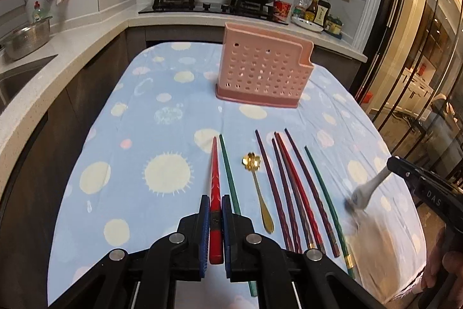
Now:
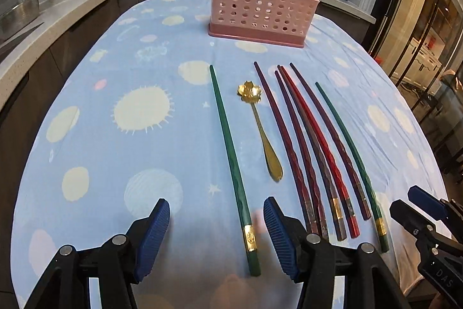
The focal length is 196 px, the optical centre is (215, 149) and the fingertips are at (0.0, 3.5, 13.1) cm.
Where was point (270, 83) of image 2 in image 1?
[267, 151]
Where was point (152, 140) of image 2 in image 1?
[179, 203]
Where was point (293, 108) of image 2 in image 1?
[284, 174]
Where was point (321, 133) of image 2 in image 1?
[305, 194]
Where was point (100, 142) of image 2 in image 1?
[135, 200]
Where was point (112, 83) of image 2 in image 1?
[137, 144]
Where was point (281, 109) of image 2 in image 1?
[275, 174]
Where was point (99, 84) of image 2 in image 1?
[124, 143]
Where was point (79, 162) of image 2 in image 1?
[117, 215]
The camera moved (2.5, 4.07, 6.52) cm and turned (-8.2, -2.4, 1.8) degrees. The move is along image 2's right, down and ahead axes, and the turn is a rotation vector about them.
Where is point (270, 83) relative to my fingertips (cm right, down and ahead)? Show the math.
Same point in image 1: (267, 151)
Lens distortion: too large to triangulate
Depth by eye ≈ 23.3 cm
Right of the camera ≈ 7.1 cm
Down from the camera ≈ -8.3 cm
Offset = (right, down, depth) - fingertips = (7.1, -8.3, 23.3) - (0.0, 3.5, 13.1) = (7.1, -11.8, 10.2) cm
Between the fingers? no
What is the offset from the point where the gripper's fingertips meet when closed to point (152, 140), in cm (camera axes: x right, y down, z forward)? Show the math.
Same point in image 1: (179, 203)
Lens distortion: small
Corrected for the turn = (179, 203) rotated by (8.2, 2.4, -1.8) degrees = (190, 174)
Shift in x = 190 - 152 = 38 px
Pixels from centre = 190 - 215 = -25 px
Depth = (focal length * move right - pixels from centre * move ahead) / shift = (196 * 2.5 - (-25) * 6.52) / 38 = (490 - (-163)) / 38 = 653 / 38 = 17.2 cm
Right of the camera ≈ -5.7 cm
Down from the camera ≈ -0.8 cm
Offset = (right, down, depth) - fingertips = (-5.7, -0.8, 17.2) - (0.0, 3.5, 13.1) = (-5.7, -4.3, 4.1) cm
Between the fingers? no
